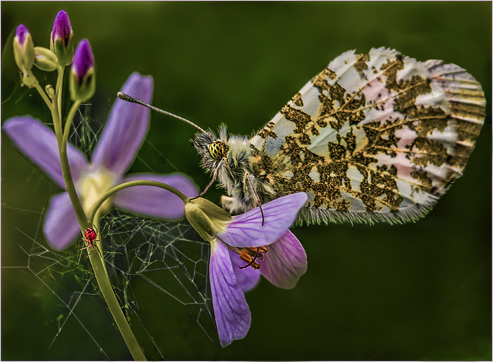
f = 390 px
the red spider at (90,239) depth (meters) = 0.035
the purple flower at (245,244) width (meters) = 0.013
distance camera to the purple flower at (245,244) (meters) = 0.032
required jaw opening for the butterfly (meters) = 0.016
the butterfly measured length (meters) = 0.028
